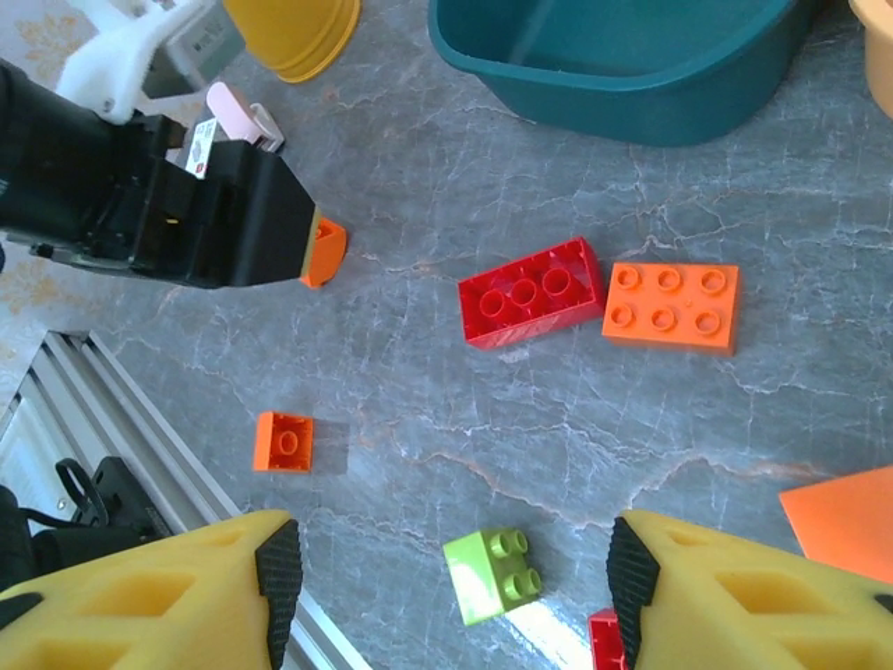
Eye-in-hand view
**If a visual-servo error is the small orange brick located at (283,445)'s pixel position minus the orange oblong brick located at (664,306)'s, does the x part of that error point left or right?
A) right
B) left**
B

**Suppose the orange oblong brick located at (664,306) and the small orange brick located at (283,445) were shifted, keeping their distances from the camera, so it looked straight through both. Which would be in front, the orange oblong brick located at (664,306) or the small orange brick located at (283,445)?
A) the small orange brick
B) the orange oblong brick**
B

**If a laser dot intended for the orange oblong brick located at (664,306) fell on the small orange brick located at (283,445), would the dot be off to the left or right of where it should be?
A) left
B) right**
A

